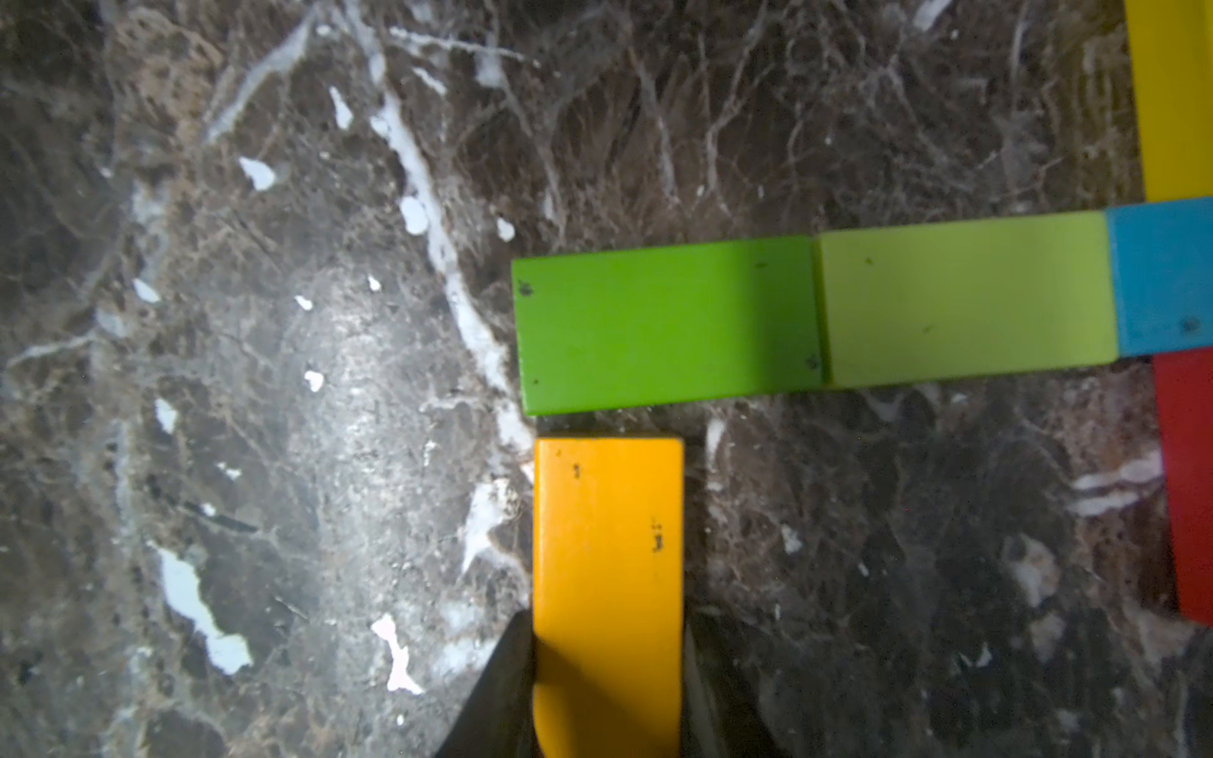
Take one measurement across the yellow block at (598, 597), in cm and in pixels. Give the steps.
Real size ≈ 2.9 cm
Edges: (534, 597), (682, 598)
Size in pixels = √((682 − 534)² + (598 − 597)²) = 148 px
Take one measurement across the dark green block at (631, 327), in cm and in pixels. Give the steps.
Real size ≈ 5.9 cm
Edges: (518, 338), (815, 311)
Size in pixels = √((815 − 518)² + (338 − 311)²) = 298 px
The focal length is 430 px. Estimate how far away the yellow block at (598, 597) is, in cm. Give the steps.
Depth = focal length × real size / size in pixels = 430 × 2.9 / 148 = 8.4 cm
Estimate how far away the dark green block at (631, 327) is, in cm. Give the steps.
Depth = focal length × real size / size in pixels = 430 × 5.9 / 298 = 8.5 cm
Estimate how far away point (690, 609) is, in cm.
9.1
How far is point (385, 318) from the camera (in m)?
0.097
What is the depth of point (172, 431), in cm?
9.5
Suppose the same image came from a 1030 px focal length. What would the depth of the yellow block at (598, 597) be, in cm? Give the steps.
Depth = focal length × real size / size in pixels = 1030 × 2.9 / 148 = 20.2 cm
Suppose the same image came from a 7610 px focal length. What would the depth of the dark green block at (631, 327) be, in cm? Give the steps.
Depth = focal length × real size / size in pixels = 7610 × 5.9 / 298 = 150.7 cm
